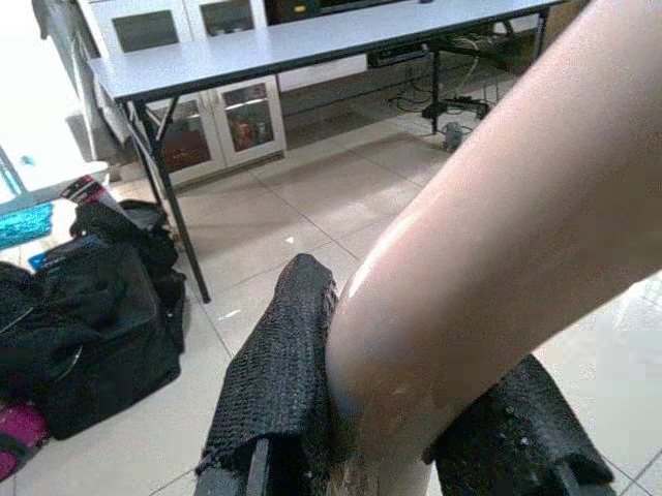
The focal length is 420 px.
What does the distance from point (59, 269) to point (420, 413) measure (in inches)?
50.99

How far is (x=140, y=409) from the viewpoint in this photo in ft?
3.409

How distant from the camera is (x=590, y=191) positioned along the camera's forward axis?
6.0 centimetres

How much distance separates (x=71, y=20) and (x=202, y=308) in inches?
53.99

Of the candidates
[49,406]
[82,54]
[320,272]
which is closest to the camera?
[320,272]

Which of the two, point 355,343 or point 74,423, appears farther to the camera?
point 74,423

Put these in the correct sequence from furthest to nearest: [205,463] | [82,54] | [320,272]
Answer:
[82,54] → [320,272] → [205,463]

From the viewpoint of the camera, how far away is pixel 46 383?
2.873 feet

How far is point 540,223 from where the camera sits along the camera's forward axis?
0.208 feet

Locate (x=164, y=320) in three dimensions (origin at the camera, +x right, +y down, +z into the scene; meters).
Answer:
(-0.421, 0.197, 1.058)

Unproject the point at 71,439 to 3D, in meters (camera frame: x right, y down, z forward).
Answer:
(-0.617, 0.468, 0.993)

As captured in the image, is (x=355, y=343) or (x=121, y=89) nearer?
(x=355, y=343)

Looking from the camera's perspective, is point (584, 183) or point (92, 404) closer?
point (584, 183)

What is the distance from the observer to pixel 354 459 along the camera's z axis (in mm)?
66

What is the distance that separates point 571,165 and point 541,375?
0.032 m

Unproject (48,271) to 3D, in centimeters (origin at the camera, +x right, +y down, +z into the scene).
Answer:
(-75.2, 7.5, 110.9)

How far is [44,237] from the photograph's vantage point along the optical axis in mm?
1777

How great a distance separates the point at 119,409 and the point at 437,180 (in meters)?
1.183

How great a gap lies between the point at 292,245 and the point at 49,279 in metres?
0.754

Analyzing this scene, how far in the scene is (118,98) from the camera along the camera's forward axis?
93.3 centimetres

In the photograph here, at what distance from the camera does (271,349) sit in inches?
2.43

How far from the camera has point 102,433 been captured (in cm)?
99.8
